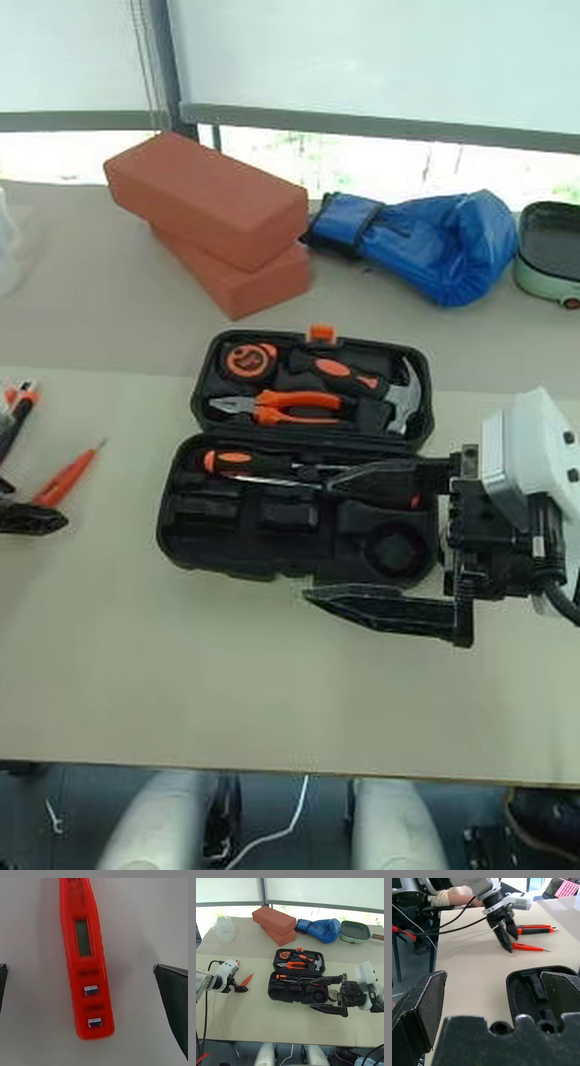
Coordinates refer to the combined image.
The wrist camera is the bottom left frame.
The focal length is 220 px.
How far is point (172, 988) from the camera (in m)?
0.09
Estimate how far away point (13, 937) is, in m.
0.10
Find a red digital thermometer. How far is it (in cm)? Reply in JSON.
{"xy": [81, 937], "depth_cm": 9.6}
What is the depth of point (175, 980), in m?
0.08
